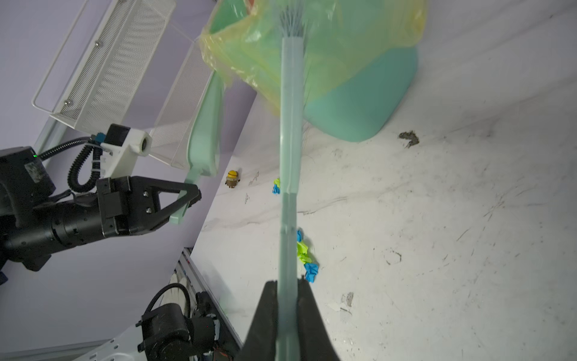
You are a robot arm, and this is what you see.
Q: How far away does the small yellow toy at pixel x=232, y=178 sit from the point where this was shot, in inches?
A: 23.3in
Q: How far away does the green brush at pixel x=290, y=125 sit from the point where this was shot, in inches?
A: 3.4in
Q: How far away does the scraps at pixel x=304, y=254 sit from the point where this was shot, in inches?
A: 14.3in
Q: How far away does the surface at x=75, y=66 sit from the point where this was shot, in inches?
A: 17.3in
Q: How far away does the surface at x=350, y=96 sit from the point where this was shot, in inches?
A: 10.8in
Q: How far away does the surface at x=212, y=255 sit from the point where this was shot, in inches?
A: 22.5in
